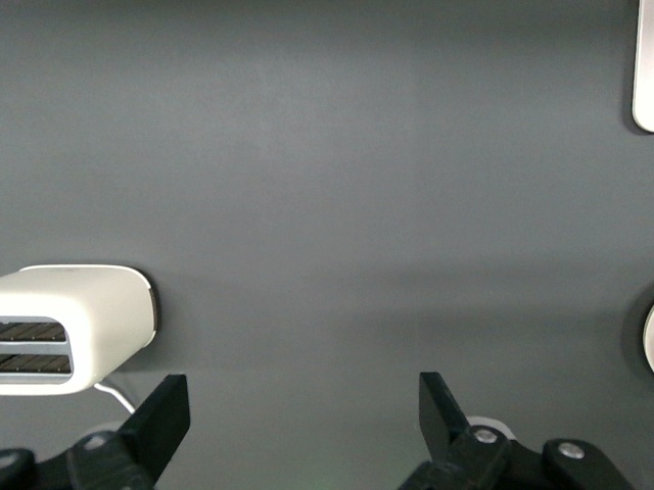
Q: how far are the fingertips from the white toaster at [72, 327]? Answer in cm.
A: 40.3
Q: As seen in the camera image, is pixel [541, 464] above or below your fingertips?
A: below
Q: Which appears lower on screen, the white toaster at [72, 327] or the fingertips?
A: the fingertips
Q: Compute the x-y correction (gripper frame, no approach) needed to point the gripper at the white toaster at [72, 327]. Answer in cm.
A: left 28.5, down 5.2
